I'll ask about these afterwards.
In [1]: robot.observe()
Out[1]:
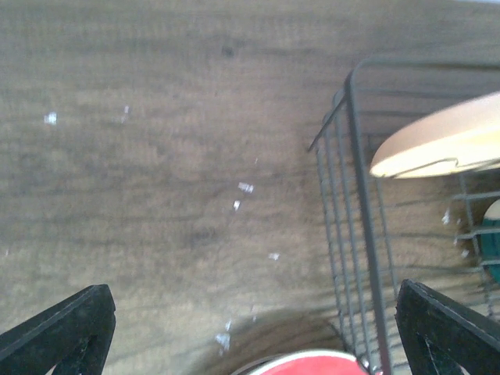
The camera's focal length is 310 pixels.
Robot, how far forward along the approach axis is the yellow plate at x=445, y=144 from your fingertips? 0.125 m
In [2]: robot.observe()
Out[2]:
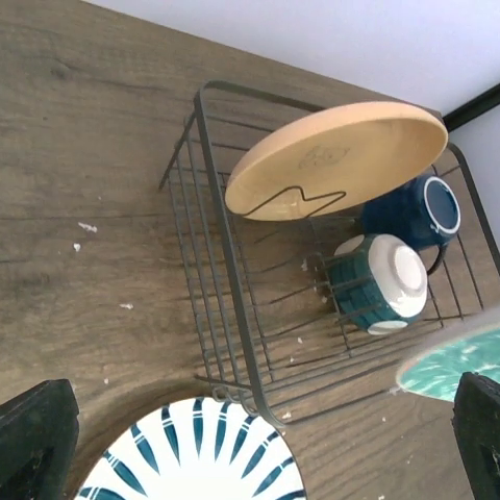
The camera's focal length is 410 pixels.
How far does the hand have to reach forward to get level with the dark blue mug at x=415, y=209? 0.364 m
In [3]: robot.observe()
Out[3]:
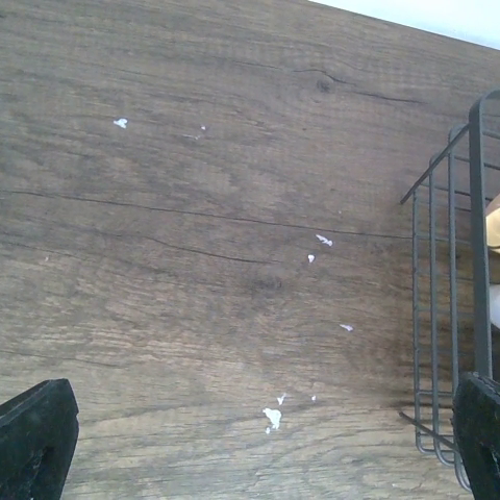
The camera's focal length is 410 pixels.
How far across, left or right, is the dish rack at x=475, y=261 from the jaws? Right 0.120 m
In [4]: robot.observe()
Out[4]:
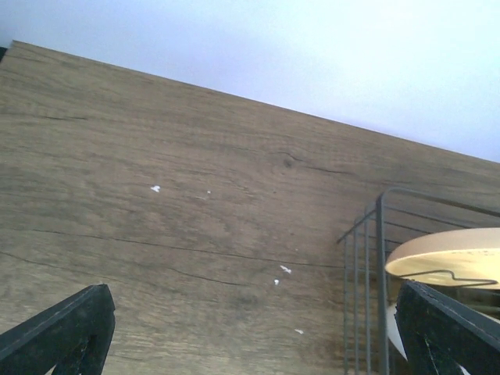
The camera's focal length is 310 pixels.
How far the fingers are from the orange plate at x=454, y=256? 0.260 m
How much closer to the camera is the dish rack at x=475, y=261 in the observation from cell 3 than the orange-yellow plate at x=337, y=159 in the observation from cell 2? 0.155 m
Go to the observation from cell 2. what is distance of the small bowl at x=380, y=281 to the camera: 0.413 m
